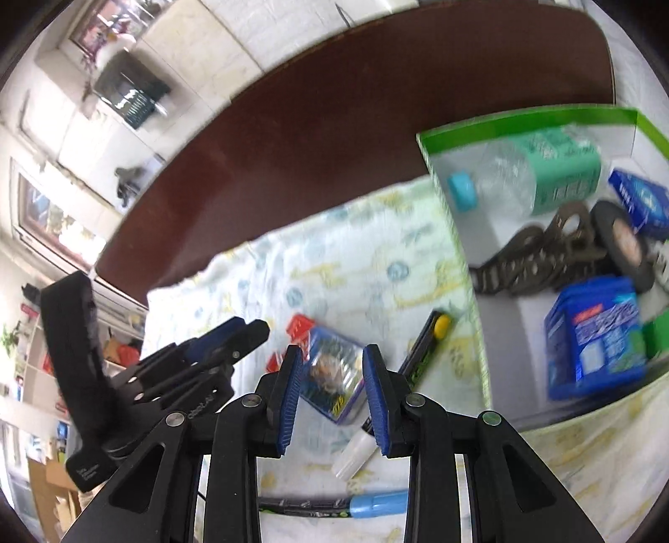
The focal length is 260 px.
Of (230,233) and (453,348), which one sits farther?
(230,233)

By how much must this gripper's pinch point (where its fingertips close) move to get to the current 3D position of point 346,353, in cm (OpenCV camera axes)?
(0.9, 1.2, 4.8)

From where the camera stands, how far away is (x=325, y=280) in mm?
242

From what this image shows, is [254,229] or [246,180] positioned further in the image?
[254,229]

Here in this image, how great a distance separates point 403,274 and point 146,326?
0.519m

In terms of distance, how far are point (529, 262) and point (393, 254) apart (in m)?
0.116

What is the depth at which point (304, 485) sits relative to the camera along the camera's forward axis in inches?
6.14

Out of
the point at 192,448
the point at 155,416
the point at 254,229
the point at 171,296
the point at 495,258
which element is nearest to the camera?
the point at 192,448

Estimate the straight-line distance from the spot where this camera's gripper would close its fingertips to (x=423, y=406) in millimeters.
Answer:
64

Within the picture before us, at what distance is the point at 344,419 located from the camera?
0.557 feet

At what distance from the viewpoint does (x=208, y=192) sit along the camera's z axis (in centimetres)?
23.2

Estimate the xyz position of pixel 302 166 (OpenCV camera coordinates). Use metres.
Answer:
(-0.026, -0.106, 0.210)

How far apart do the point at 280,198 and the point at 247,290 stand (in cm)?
11.8

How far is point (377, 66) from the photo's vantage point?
131mm

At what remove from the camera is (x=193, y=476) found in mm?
51

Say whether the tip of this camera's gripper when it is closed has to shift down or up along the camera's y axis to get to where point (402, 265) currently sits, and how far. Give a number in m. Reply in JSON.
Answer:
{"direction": "up", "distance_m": 0.053}

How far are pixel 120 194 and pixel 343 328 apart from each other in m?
0.960

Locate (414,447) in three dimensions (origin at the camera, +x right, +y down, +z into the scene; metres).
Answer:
(0.024, 0.048, 0.062)

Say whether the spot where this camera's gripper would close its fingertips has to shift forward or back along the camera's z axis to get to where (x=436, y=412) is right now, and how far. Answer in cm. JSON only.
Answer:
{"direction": "back", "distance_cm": 6.1}

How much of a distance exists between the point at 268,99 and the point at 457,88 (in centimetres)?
14.5

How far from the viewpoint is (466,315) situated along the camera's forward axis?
162 mm

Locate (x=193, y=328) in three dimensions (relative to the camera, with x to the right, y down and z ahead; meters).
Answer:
(-0.202, 0.062, 0.331)

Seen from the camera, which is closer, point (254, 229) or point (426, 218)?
point (426, 218)

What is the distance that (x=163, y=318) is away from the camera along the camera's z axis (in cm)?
40.3

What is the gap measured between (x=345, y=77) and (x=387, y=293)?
171mm

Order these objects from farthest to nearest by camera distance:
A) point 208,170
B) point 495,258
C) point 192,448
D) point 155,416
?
point 208,170 → point 495,258 → point 155,416 → point 192,448

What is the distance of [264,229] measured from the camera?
0.280m
